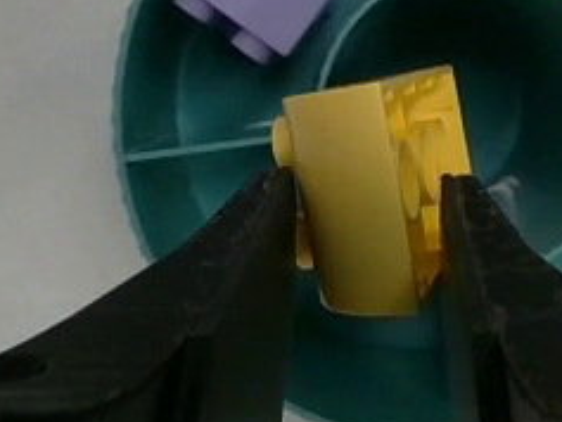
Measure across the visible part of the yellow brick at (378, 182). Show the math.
Physical size ≈ 3.4 cm
Opposite edges: (358, 84), (406, 317)
Apparent size = sqrt((406 - 358)^2 + (317 - 84)^2) = 238 px
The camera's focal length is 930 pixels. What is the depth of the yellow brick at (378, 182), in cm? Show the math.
Depth = focal length * physical size / apparent size = 930 * 3.4 / 238 = 13.3 cm
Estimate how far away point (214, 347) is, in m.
0.083
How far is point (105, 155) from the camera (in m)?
0.290
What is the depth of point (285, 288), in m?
0.129
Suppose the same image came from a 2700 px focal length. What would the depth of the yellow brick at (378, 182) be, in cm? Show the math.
Depth = focal length * physical size / apparent size = 2700 * 3.4 / 238 = 38.6 cm
